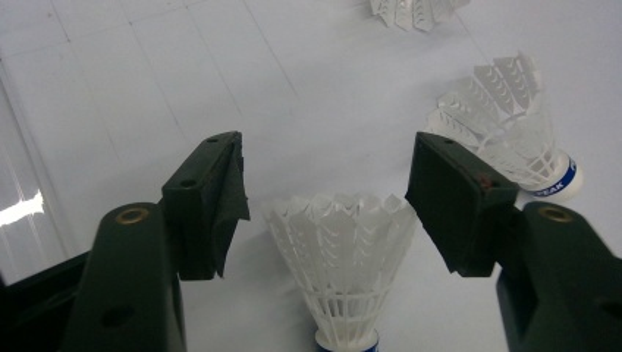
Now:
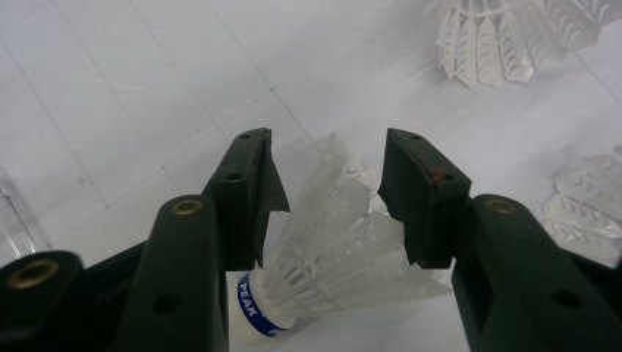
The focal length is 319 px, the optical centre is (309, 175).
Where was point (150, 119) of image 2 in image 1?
out of view
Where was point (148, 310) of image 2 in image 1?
on the gripper
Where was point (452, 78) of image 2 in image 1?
[376, 15]
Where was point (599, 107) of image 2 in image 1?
[474, 60]
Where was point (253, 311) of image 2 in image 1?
moved
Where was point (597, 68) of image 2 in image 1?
[476, 35]
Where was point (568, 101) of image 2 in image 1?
[455, 52]
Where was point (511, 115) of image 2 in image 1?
[414, 50]
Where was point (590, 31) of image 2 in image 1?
out of view
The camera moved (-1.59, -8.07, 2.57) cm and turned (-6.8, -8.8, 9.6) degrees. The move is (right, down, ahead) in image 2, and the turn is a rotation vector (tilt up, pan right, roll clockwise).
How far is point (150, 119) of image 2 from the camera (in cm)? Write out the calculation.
In image 1: out of view, so can't triangulate
Depth ≈ 14.7 cm
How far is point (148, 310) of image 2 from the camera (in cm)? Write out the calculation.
In image 1: it moves with the camera, so can't triangulate
Depth ≈ 5.1 cm
